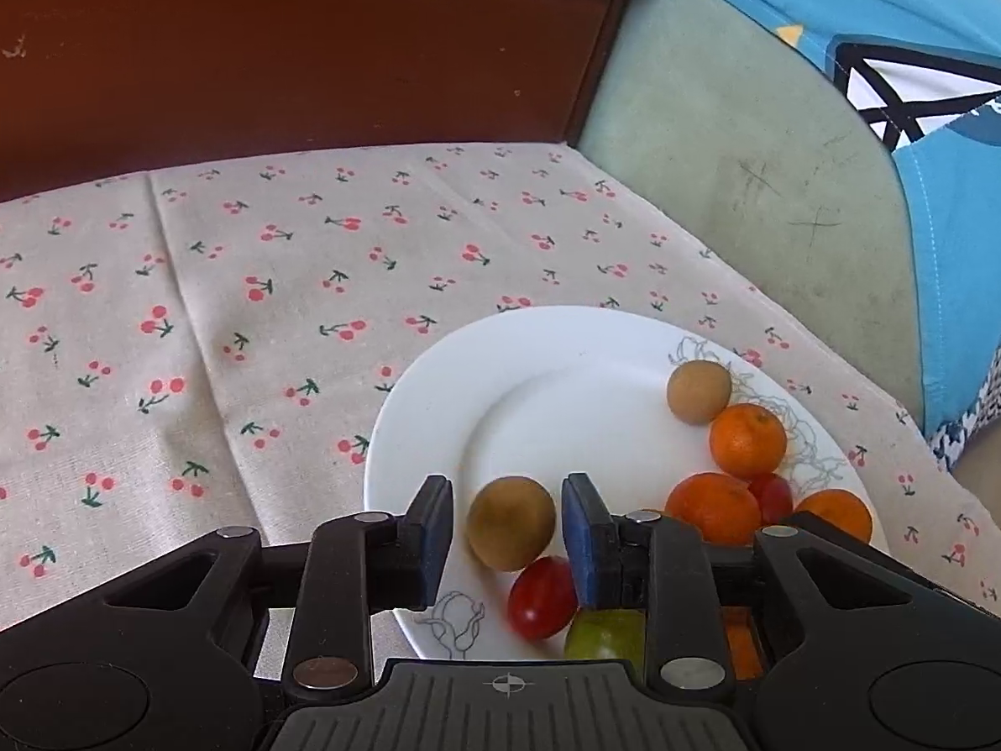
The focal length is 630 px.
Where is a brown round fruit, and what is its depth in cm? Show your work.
Pixel: (697, 393)
Edge pixels: (697, 425), (701, 359)
Size in pixels = √((701 - 697)² + (425 - 359)²) = 66 px
Actual size ≈ 2.6 cm
Depth = focal length · actual size / size in pixels = 630 · 2.6 / 66 = 24.8 cm
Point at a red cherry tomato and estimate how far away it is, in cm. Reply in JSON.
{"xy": [542, 596], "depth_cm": 15.9}
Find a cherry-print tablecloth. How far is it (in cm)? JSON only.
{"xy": [91, 347], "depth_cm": 19.7}
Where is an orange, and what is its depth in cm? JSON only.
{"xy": [747, 439], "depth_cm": 22.3}
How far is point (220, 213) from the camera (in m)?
0.271
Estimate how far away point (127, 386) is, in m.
0.190
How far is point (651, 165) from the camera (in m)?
0.411
